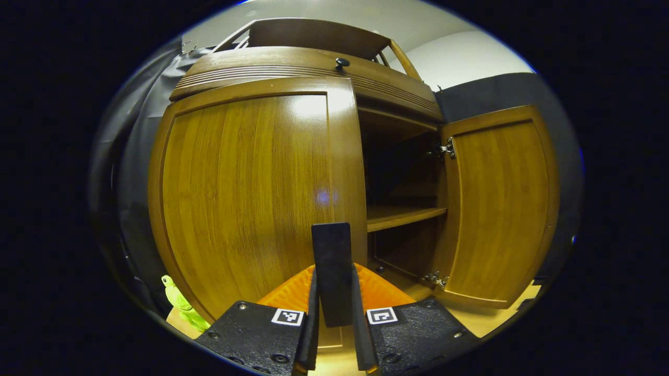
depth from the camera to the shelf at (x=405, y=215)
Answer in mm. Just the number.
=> 317
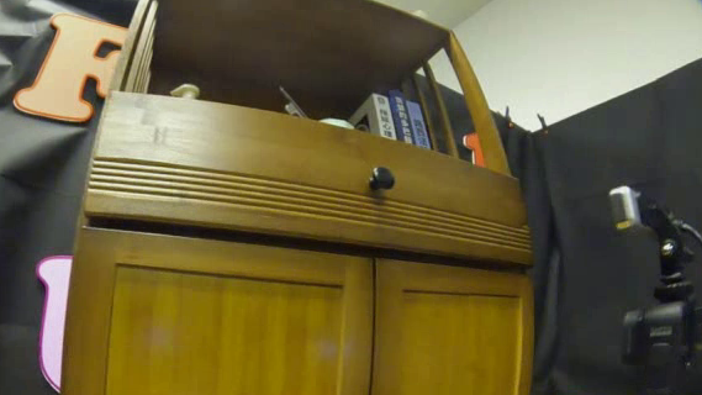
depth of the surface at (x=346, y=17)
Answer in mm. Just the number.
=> 741
